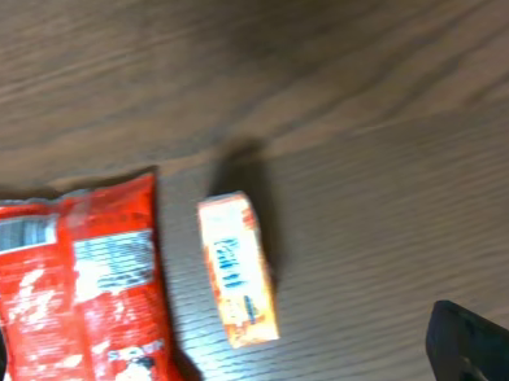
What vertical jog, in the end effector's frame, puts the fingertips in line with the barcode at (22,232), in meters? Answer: It's 0.051 m down in the gripper's frame.
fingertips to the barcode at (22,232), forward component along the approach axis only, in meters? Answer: About 0.139 m along the axis.
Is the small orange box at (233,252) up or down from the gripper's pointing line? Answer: Move the gripper down.
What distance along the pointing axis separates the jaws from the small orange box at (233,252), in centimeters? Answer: Roughly 10.4 cm.
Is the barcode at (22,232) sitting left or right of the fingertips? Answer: Left, I think.
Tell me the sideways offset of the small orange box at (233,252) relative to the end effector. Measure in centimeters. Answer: About 1.3 cm right, I think.
